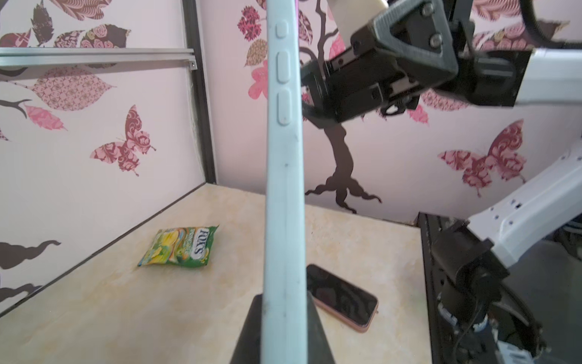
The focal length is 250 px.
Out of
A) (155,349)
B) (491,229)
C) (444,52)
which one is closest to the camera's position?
(444,52)

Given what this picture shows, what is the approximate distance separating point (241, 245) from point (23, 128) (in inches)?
19.71

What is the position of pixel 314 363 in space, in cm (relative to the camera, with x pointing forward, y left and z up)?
(6.5, -0.5, -4.1)

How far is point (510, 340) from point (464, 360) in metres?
0.099

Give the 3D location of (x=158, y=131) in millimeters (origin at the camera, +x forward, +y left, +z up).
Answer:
(769, 418, 151)

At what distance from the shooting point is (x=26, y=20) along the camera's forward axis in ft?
1.433

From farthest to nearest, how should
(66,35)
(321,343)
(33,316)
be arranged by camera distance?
(66,35)
(33,316)
(321,343)

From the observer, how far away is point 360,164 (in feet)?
2.485

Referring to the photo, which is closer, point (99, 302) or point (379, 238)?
point (99, 302)

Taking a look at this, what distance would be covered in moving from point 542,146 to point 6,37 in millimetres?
1101

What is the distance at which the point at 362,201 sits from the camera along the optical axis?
80.0 centimetres

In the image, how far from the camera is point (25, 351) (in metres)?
0.400

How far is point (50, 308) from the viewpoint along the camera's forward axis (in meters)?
0.469

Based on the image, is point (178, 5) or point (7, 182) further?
point (178, 5)

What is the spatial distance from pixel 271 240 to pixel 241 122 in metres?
0.838

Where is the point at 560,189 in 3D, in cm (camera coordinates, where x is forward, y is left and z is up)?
(34.8, -34.8, -0.9)

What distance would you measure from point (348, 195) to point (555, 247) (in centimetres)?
47.1

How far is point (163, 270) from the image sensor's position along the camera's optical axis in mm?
553

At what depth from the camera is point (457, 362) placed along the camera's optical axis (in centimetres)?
38.9

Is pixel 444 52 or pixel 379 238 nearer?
pixel 444 52

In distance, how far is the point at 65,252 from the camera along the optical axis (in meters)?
0.572

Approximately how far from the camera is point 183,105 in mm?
841

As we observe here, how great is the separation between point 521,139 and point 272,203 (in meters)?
0.751
